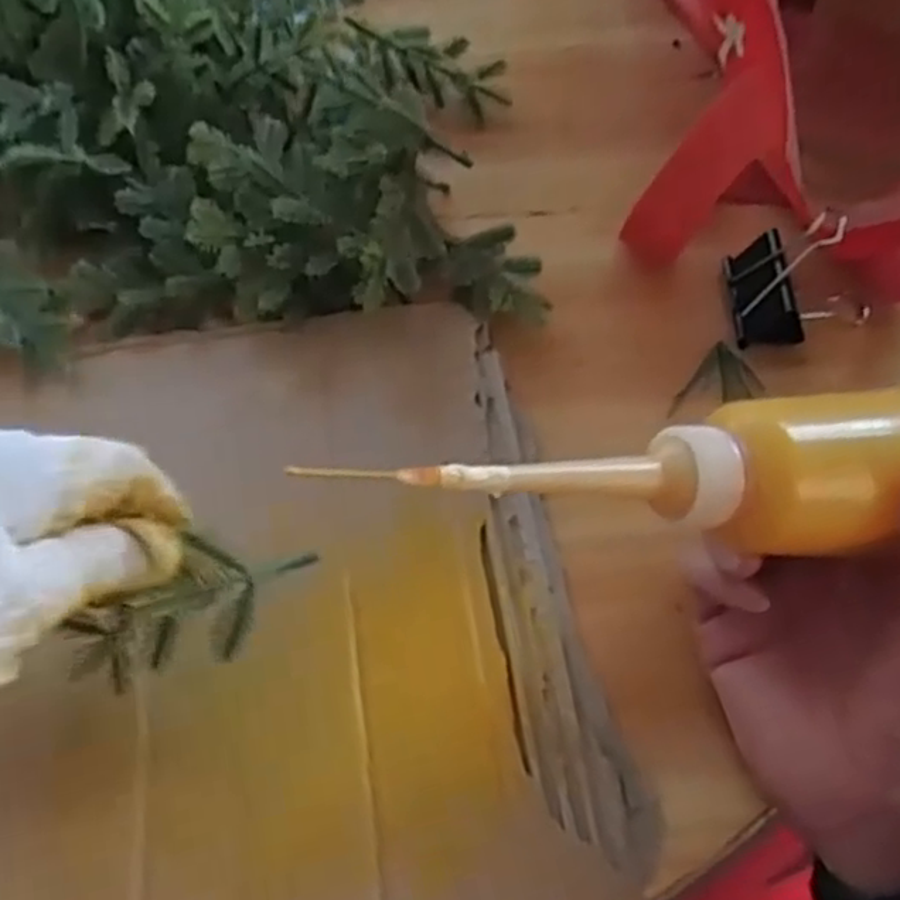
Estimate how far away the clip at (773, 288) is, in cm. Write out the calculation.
Endpoints: (775, 228), (776, 346)
Real size ≈ 5.2 cm
Size in pixels = √((776 - 775)² + (346 - 228)²) = 118 px
Focal length ≈ 930 px
Distance = focal length · real size / size in pixels = 930 · 5.2 / 118 = 41.0 cm
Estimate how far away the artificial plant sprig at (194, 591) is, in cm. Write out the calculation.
Endpoints: (119, 694), (314, 552)
Real size ≈ 7.7 cm
Size in pixels = √((314 - 119)² + (694 - 552)²) = 241 px
Distance = focal length · real size / size in pixels = 930 · 7.7 / 241 = 29.7 cm
